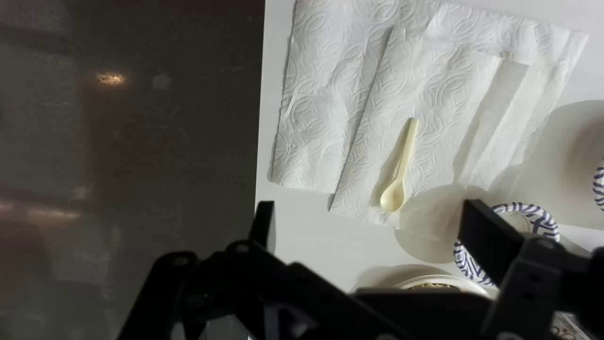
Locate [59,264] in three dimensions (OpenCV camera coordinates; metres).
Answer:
(-1.104, 0.413, 1.563)

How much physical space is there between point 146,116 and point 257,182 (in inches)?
36.58

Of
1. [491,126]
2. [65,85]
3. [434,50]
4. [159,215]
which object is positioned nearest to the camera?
[434,50]

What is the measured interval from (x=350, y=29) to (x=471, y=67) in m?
0.160

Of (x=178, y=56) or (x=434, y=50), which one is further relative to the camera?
(x=178, y=56)

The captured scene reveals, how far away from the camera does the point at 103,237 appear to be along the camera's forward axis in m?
1.491

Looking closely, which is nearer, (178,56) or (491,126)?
(491,126)

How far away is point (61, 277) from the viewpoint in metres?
1.595

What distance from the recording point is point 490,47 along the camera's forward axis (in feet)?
1.409

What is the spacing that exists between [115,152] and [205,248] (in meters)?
0.533

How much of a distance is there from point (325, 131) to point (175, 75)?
92.0cm

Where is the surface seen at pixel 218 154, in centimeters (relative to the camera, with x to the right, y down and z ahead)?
(-32.9, -7.1, 132.9)

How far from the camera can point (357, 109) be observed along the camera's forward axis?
475 mm

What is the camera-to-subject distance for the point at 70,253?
153.4 centimetres

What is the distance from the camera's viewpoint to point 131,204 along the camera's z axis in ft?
4.661

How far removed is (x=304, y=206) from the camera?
54.3 centimetres

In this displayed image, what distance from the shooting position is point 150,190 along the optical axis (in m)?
1.395

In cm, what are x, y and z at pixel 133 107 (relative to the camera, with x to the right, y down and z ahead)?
(-62.5, -23.8, 126.5)

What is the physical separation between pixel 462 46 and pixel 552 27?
104mm

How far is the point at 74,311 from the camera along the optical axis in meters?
1.687

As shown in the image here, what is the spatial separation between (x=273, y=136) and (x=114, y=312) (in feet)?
5.369

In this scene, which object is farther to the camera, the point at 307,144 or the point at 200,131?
the point at 200,131

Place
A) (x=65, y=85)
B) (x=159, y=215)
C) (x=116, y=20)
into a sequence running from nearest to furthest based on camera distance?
(x=116, y=20)
(x=65, y=85)
(x=159, y=215)
